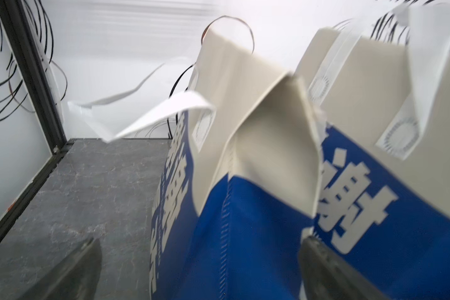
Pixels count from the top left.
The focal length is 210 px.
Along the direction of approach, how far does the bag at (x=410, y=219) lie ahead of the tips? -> 4 centimetres
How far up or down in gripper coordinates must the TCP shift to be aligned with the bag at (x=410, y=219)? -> 3 centimetres down
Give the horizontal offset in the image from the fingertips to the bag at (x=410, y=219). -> 14 centimetres right
